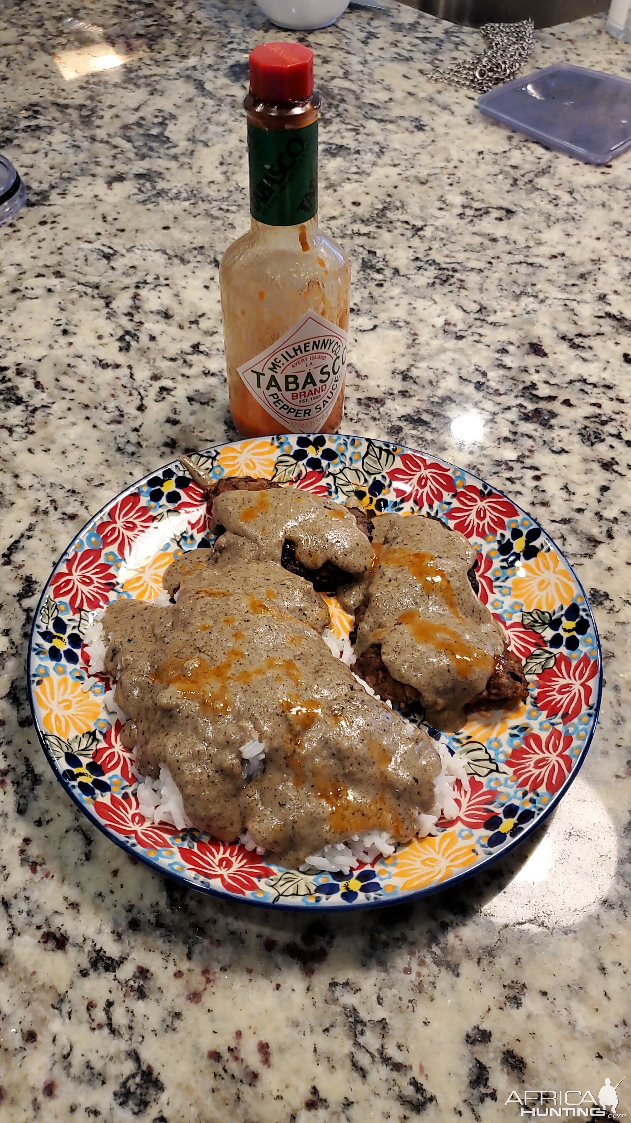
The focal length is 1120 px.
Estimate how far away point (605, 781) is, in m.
0.507
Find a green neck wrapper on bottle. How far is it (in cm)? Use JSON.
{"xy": [283, 174], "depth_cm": 51.0}
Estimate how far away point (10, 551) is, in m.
0.600
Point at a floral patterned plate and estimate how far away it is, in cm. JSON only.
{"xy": [487, 740], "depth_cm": 50.1}
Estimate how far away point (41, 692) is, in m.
0.489
